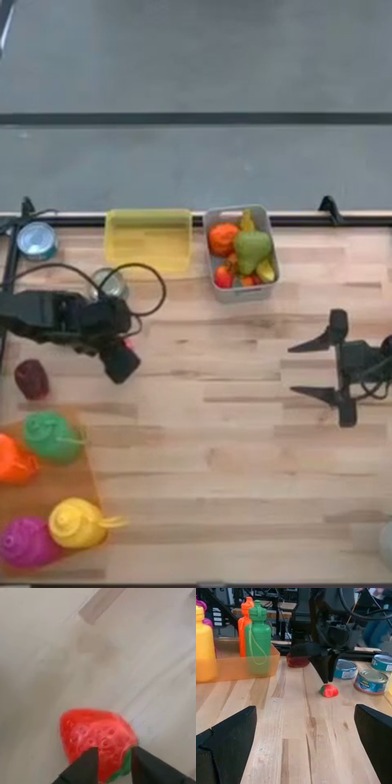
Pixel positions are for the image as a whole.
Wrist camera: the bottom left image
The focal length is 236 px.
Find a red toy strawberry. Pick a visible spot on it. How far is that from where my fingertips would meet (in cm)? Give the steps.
Where the fingertips would meet: at (116, 755), depth ~ 11.0 cm
Red toy strawberry: at (93, 737), depth ~ 12.0 cm
Ahead = object depth - fingertip depth = 12.0 - 11.0 = 1.0 cm
Right of the fingertips ~ -1.1 cm
Down from the fingertips ~ -0.7 cm
Distance = sqrt(ahead**2 + right**2 + down**2) = sqrt(1.0**2 + (-1.1)**2 + (-0.7)**2) = 1.6 cm
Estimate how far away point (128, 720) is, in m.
0.144
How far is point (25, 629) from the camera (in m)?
0.140
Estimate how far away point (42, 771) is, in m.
0.138
